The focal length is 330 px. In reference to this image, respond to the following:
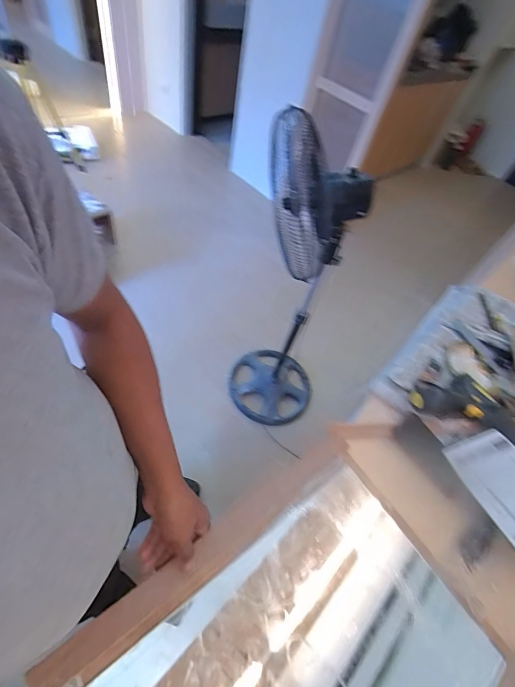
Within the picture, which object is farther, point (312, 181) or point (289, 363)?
point (289, 363)

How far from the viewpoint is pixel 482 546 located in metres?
0.557

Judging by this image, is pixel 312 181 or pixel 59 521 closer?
pixel 59 521

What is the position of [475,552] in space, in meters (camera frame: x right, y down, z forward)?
(0.366, 0.351, 0.551)

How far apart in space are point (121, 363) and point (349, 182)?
734 millimetres

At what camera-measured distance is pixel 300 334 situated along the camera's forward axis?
172.7 cm

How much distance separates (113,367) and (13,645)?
260 mm

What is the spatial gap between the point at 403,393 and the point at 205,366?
111.1 cm

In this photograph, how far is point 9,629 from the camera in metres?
0.233

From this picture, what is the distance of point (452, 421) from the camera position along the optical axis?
0.695 m

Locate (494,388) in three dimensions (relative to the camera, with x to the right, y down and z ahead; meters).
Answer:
(0.554, 0.105, 0.769)

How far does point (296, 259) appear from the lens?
3.569 ft

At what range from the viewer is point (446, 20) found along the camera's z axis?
1.867m

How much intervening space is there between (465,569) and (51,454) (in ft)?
2.092

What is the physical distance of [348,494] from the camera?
57.5 centimetres

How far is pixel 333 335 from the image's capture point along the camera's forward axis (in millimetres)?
1770

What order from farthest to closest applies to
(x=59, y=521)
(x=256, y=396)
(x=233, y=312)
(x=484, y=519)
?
(x=233, y=312), (x=256, y=396), (x=484, y=519), (x=59, y=521)

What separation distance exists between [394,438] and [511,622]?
0.307m

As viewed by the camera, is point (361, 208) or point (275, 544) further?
point (361, 208)

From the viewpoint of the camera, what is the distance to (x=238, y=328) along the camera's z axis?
1828 mm

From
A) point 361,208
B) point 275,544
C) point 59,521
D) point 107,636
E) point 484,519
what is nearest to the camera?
point 59,521

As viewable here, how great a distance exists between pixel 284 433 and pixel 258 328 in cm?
60.7

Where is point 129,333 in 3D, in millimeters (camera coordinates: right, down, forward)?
(-164, -13, 420)
